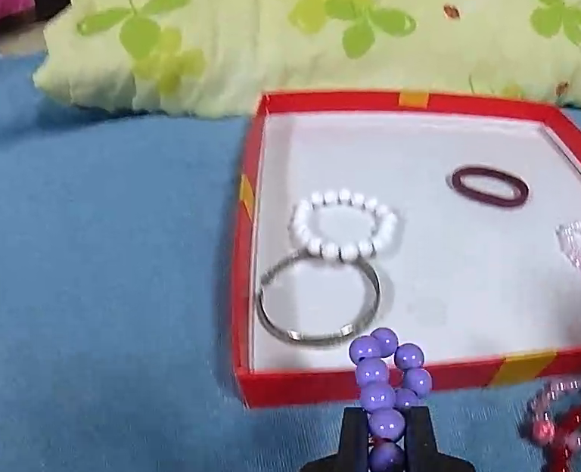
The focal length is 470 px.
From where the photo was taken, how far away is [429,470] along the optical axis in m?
0.083

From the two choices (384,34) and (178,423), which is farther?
(384,34)

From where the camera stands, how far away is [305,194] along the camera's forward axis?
0.304 m

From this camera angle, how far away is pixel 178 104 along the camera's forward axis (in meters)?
0.417

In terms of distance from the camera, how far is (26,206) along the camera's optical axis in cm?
33.5

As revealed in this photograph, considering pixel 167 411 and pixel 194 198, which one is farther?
pixel 194 198

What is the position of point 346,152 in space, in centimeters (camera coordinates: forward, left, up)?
(34.2, -4.1, 6.3)

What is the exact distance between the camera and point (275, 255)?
26.3 cm

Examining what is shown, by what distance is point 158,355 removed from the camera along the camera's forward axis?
220 mm

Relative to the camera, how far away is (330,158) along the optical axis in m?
0.336

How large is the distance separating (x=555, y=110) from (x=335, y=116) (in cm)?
20.0

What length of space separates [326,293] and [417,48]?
290mm

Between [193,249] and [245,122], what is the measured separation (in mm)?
171

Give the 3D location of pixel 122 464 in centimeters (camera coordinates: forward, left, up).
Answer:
(17.6, 7.8, -9.5)

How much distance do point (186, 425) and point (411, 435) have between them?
0.124 m

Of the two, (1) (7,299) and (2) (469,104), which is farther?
(2) (469,104)

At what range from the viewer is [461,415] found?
7.24 inches

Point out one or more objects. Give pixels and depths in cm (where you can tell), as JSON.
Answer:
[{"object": "purple bead bracelet", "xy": [388, 380]}, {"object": "dark red hair tie", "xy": [489, 183]}, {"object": "silver bangle", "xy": [319, 305]}, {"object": "white bead bracelet", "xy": [346, 234]}, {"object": "green-patterned pillow", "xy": [364, 24], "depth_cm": 41.1}, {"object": "red tray", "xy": [470, 371], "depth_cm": 17.7}]
